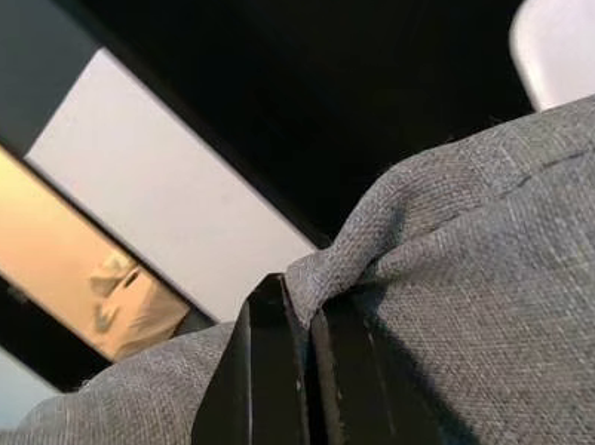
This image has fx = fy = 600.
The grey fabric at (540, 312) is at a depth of 3.6 inches.
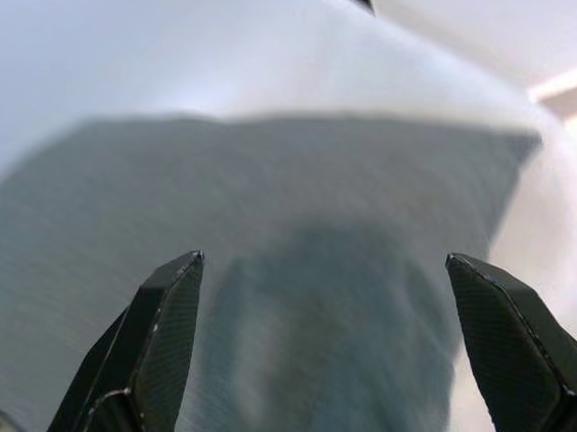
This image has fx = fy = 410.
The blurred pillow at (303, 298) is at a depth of 7.3 inches.
